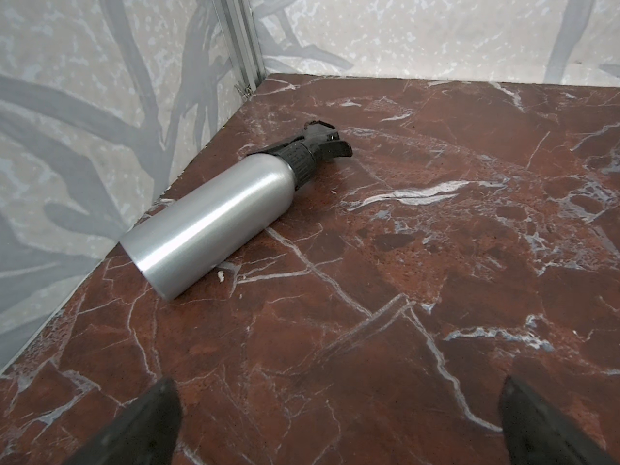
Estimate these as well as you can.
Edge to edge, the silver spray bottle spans 1.8 inches.
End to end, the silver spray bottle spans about 6.8 inches.
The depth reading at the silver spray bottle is 7.7 inches.
